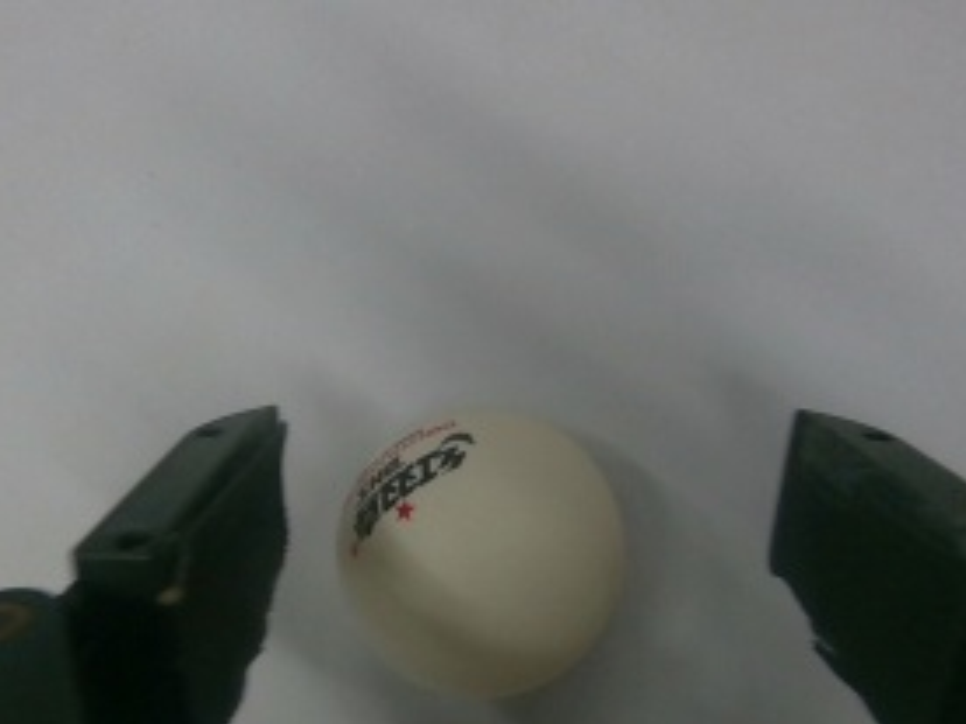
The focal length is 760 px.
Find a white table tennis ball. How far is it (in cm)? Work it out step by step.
Position in the image: (477, 536)
Endpoints: (420, 427), (547, 680)
Size in pixels = sqrt((547 - 420)**2 + (680 - 427)**2) = 283 px
True size ~ 3.6 cm
Distance from the camera = focal length * true size / size in pixels = 760 * 3.6 / 283 = 9.7 cm
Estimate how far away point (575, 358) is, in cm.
13.7
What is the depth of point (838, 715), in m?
0.125
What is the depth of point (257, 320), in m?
0.138
